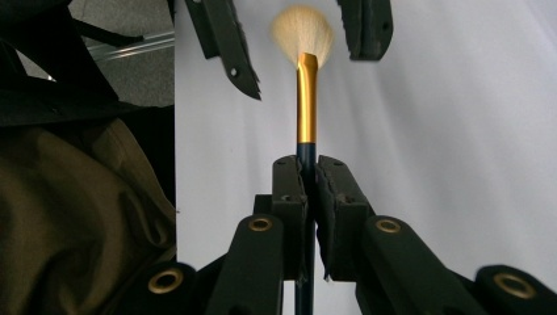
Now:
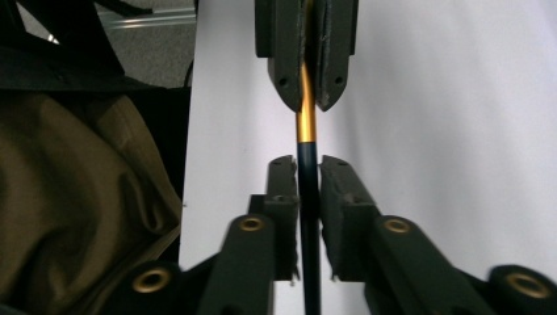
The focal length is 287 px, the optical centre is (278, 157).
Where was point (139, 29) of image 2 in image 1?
[133, 57]
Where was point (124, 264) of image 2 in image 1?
[131, 280]
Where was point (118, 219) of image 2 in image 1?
[122, 237]
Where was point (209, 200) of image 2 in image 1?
[200, 204]
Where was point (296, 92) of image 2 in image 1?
moved
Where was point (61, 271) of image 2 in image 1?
[71, 292]
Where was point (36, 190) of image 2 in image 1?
[39, 217]
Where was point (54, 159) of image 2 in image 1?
[55, 186]
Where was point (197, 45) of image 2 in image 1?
[176, 60]
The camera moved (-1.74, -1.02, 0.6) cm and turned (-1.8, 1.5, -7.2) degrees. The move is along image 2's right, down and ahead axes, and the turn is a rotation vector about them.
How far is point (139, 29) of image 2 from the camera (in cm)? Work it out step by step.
Same point in image 1: (133, 57)
Lens distortion: small
Without the rotation = (133, 57) rotated by (1.8, -1.5, 7.2) degrees = (136, 27)
Parallax in x = 136 − 139 = -3 px, too small to triangulate
Estimated depth ≈ 110.2 cm
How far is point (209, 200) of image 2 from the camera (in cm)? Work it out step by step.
Same point in image 1: (200, 204)
Lens distortion: small
Without the rotation = (200, 204) rotated by (1.8, -1.5, 7.2) degrees = (187, 185)
Parallax in x = 187 − 209 = -22 px
Pixels from centre = 187 − 278 = -91 px
Depth = (focal length × move right − pixels from centre × move ahead) ÷ parallax = (287 × (-1.74) − (-91) × 0.6) ÷ (-22) = (-499.38 − (-54.6)) ÷ (-22) = -444.78 ÷ (-22) = 20.2 cm
